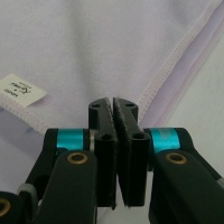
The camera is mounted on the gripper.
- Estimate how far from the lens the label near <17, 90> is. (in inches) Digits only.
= 6.3
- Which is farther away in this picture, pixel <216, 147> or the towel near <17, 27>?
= towel near <17, 27>
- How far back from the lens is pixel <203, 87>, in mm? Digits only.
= 165
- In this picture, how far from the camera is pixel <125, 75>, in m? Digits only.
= 0.169
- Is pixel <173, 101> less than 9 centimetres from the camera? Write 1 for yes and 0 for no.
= 0
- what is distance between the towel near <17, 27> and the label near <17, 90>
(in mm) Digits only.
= 75
